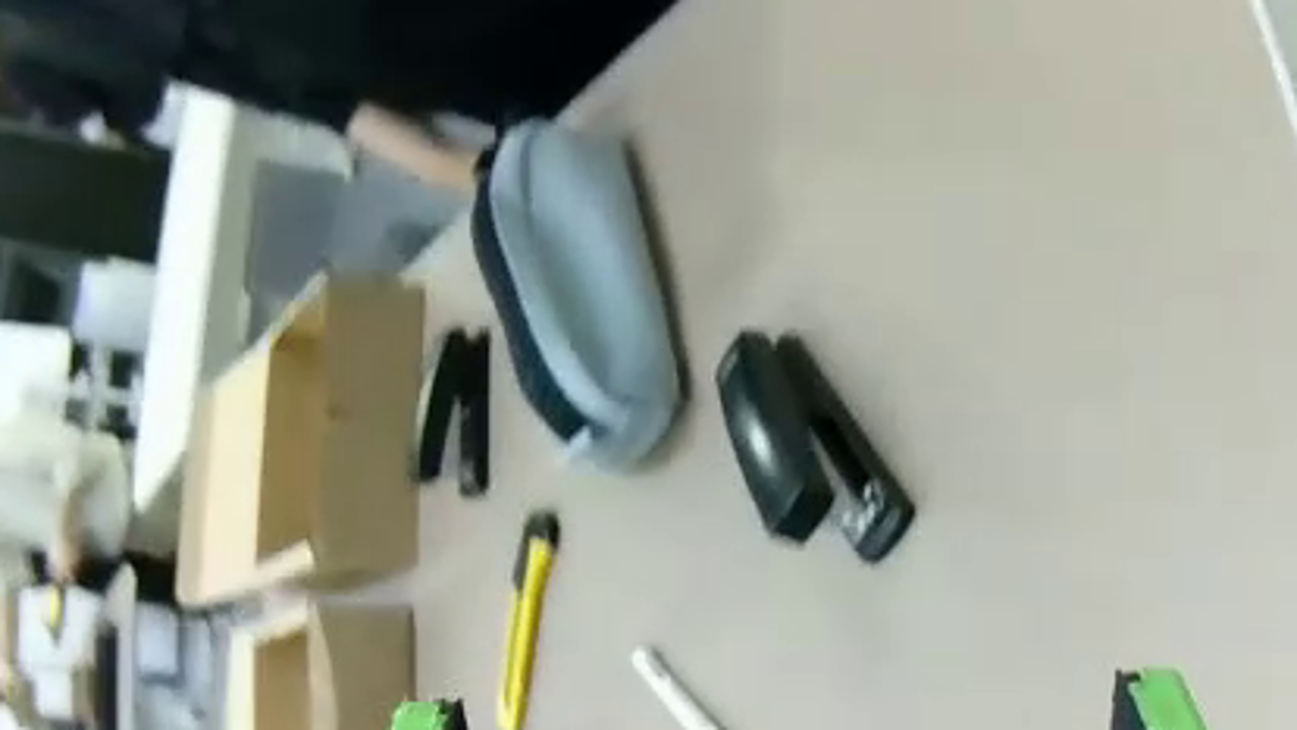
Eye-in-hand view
How long is it, the stapler at x=787, y=415 in centimeters? Probably 10.7 cm.
How wide is the grey pouch at x=556, y=214 where the fingers would close on it in centimeters? Around 8.7 cm across.
Which of the grey pouch at x=556, y=214 and the box at x=321, y=675 is at the greater distance from the camera? The box lies farther out.
Find the real distance, not the image one, between the box at x=321, y=675 and the stapler at x=787, y=415. Give it in centimeters. Straight line: 52.4 cm.
